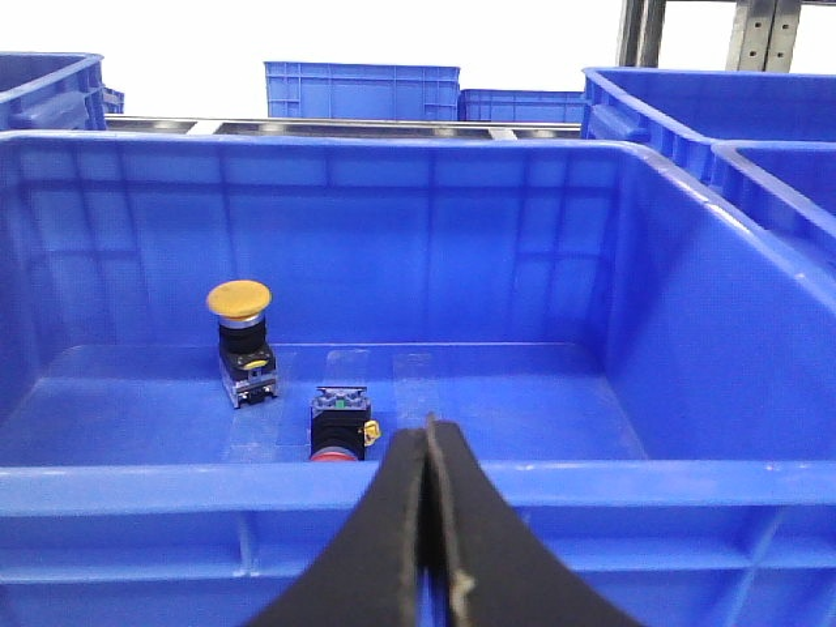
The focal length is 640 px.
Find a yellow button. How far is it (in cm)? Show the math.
Pixel: (237, 299)
Opposite edges: (207, 299), (269, 299)
Apparent size = 269 - 207 = 62 px
Actual size ≈ 3.8 cm
Depth = focal length × actual size / apparent size = 640 × 3.8 / 62 = 39.2 cm
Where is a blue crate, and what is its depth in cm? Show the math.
Pixel: (303, 90)
Opposite edges: (267, 89), (458, 94)
Apparent size = √((458 - 267)² + (94 - 89)²) = 191 px
Actual size ≈ 43.8 cm
Depth = focal length × actual size / apparent size = 640 × 43.8 / 191 = 146.8 cm
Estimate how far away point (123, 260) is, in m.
0.455
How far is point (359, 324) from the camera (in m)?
0.490
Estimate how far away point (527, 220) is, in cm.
45.9
